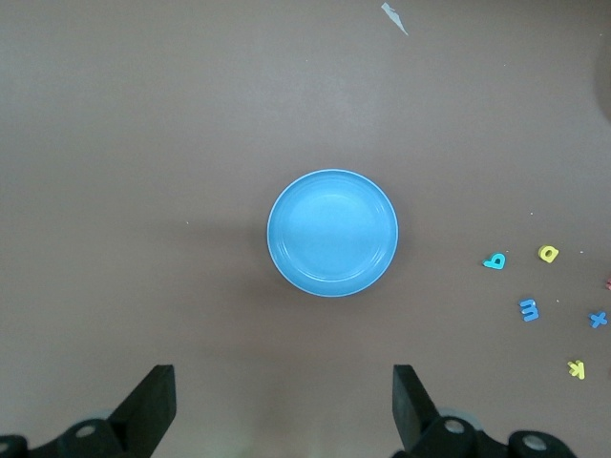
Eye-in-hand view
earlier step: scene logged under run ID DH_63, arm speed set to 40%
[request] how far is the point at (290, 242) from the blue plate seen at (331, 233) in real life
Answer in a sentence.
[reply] Measured in 3D, the distance from the blue plate seen at (331, 233) to the point at (290, 242) is 6.5 centimetres.
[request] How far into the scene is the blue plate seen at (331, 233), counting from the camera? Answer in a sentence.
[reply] The distance between the camera and the blue plate seen at (331, 233) comes out to 57.3 centimetres.
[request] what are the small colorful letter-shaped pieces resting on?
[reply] a plain grey-brown surface
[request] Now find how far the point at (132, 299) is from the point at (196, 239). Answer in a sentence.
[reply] The point at (132, 299) lies at a distance from the point at (196, 239) of about 14.9 centimetres.
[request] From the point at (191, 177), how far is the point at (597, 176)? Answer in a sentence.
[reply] Going straight from the point at (191, 177) to the point at (597, 176) covers 62.2 centimetres.
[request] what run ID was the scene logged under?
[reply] DH_63
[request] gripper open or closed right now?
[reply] open
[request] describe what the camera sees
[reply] A round blue plate sits on a grey-brown surface with small colorful letter-shaped pieces scattered to the right and two black gripper fingers at the bottom edge.
